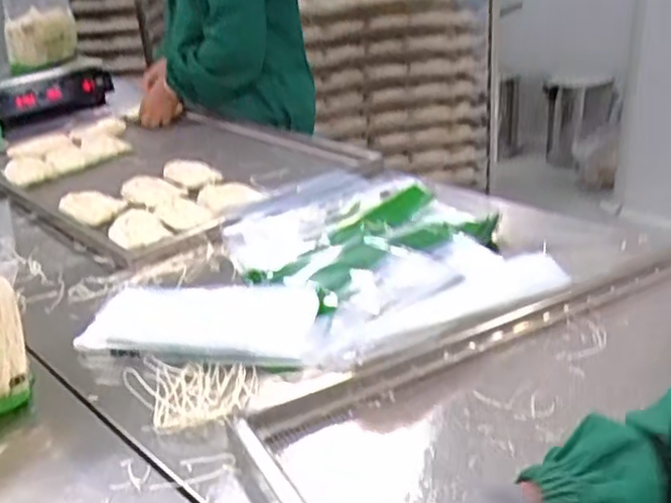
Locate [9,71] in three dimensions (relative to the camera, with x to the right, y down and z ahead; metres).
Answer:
(-0.790, -0.437, 1.761)

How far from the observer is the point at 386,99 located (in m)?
2.263

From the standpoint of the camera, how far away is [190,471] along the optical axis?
2.432 ft

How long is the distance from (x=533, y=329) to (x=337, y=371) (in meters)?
0.267

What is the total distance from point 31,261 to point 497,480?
0.791m

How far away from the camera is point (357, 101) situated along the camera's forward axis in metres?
2.236

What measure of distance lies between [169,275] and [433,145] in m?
1.487

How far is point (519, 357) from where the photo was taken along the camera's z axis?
911 millimetres

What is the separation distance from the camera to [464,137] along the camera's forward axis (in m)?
2.434

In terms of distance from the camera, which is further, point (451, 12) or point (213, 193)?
point (451, 12)

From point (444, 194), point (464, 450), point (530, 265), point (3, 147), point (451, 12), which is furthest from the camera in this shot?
point (451, 12)

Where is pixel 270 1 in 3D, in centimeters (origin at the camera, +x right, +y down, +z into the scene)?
(-13.6, -52.1, 152.9)

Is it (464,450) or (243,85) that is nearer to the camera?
(464,450)

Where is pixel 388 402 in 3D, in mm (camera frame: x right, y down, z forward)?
(59, 168, 818)

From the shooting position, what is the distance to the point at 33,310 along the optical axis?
3.446ft

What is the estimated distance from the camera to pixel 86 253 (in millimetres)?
1174

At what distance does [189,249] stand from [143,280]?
0.117m

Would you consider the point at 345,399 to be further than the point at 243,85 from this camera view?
No

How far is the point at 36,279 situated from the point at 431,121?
1530 millimetres

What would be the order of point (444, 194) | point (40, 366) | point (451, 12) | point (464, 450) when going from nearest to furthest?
point (464, 450) → point (40, 366) → point (444, 194) → point (451, 12)

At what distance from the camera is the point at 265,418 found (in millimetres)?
800

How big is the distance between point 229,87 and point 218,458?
99.2 cm

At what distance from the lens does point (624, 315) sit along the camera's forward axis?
950 millimetres
